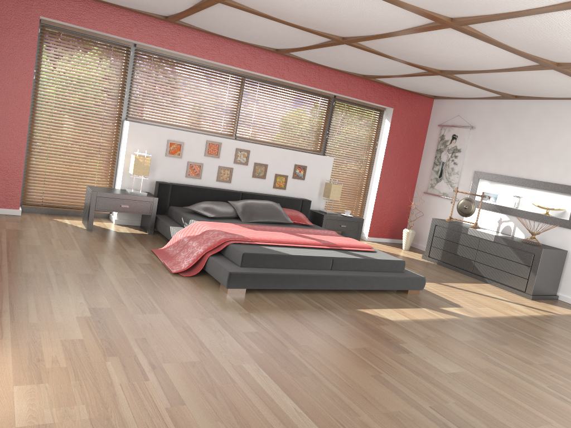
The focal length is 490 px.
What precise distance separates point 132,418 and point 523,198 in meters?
6.20

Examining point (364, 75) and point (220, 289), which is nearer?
point (220, 289)

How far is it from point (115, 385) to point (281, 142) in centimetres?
505

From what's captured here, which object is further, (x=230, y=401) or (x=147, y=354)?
(x=147, y=354)

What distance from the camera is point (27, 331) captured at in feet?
8.77

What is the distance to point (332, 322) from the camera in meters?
3.70

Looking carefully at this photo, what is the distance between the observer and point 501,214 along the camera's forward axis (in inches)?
266

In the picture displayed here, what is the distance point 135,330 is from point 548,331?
3642 mm

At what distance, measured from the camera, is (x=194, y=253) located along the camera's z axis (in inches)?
171

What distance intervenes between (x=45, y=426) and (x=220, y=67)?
5.14 m

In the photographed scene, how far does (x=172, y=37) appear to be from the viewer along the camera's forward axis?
5773 mm

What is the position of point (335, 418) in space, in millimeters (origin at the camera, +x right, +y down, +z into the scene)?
(240, 970, 2347)

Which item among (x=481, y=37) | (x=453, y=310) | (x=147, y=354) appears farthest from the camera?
(x=453, y=310)

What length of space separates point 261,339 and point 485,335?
6.64 ft

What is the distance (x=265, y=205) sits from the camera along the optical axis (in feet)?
19.4

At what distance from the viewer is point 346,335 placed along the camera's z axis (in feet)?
11.4

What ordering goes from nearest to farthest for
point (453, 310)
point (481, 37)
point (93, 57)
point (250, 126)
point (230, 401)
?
point (230, 401) < point (481, 37) < point (453, 310) < point (93, 57) < point (250, 126)

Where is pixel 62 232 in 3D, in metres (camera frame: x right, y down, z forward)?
(-2.23, 0.19, 4.94)

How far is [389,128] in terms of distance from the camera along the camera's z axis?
7.64 m

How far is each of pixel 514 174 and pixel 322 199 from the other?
2.62 metres

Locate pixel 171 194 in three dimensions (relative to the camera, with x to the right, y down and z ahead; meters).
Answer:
(-1.35, -0.23, 5.85)

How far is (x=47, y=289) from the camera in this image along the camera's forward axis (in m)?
3.34

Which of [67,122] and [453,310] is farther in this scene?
[67,122]
